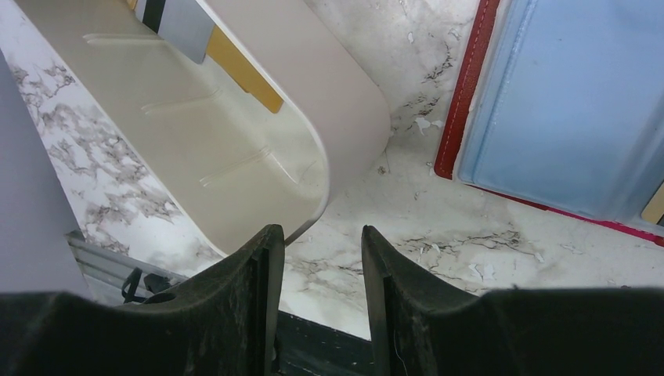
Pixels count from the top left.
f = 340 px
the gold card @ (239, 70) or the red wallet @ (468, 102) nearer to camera The red wallet.
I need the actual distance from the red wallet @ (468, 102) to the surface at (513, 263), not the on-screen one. Roughly 3.7 in.
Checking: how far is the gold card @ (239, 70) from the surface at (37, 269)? Roughly 19.1 in.
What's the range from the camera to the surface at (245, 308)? Roughly 3.4 in.
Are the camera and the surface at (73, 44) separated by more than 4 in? Yes.
